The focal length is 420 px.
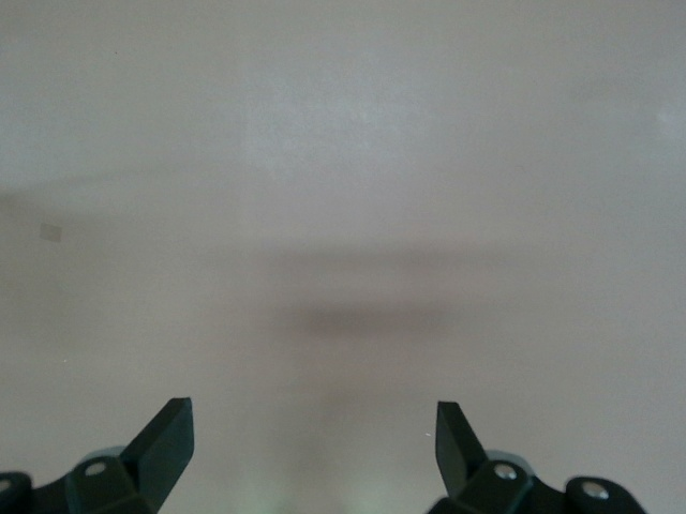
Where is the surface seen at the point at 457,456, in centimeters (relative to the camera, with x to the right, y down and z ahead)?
(3.2, 5.7, 11.9)

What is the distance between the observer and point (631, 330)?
60.3 cm

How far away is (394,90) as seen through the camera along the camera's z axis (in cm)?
53.9

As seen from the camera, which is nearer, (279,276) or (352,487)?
(279,276)

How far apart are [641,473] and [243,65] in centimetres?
85.0

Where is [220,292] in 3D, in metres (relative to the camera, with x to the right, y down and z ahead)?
(-0.180, 0.049, 0.596)

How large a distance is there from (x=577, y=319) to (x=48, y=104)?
791 mm

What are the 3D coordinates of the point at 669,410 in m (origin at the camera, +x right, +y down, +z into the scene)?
(0.495, 0.233, 0.628)

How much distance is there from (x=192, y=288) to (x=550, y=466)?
2.024ft

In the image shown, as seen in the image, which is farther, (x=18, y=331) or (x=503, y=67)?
(x=18, y=331)

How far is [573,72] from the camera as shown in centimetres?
53.3

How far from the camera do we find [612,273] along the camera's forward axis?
1.924 feet

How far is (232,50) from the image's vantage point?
20.89 inches

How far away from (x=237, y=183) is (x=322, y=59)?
19.7cm

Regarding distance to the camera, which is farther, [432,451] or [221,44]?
[432,451]

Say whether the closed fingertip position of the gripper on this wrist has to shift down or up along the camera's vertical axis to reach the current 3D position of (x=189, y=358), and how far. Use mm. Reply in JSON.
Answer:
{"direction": "down", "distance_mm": 89}

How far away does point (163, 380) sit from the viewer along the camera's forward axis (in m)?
0.625

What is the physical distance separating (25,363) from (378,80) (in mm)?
661

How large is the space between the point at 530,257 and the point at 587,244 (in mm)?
82

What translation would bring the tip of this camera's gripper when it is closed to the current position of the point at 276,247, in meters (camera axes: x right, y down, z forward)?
(-0.087, -0.075, 0.419)

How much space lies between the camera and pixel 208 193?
0.568 m

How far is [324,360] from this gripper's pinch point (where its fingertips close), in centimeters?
46.2

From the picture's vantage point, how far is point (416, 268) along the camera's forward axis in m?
0.587

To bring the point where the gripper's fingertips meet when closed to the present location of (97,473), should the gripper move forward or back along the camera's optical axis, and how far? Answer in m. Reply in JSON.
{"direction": "back", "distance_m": 0.056}

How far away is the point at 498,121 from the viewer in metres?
0.546
